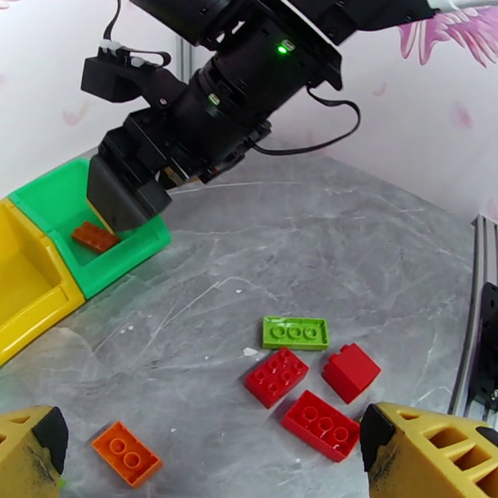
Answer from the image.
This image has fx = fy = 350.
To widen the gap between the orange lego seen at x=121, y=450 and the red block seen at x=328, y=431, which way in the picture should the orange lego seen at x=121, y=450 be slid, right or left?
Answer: left
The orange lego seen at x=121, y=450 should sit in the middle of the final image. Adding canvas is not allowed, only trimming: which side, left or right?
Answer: right
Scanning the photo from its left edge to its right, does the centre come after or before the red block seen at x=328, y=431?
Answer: before
